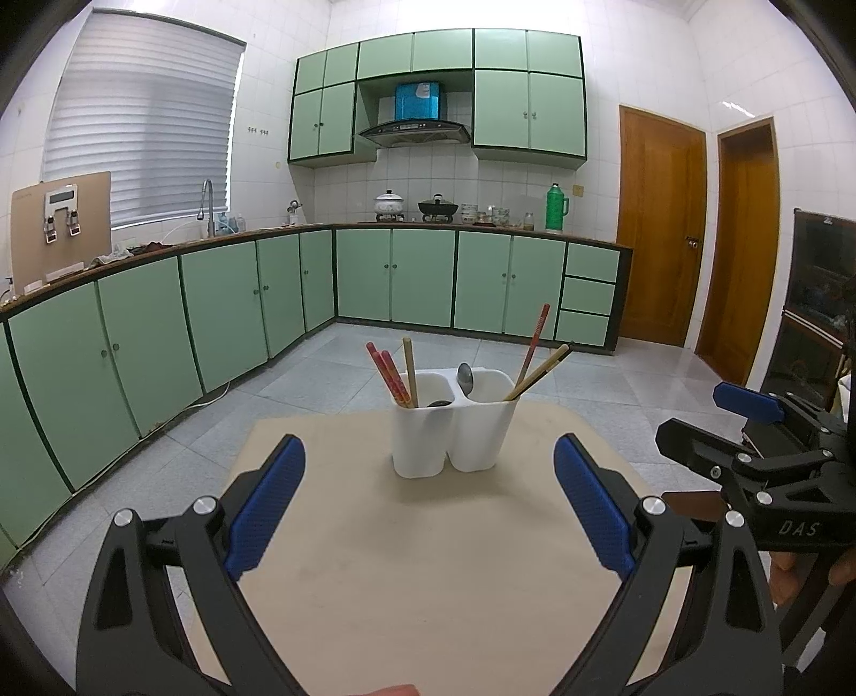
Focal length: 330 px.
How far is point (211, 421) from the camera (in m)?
1.23
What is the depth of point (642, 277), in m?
2.33
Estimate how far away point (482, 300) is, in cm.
223.1
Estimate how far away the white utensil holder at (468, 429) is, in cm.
38.3
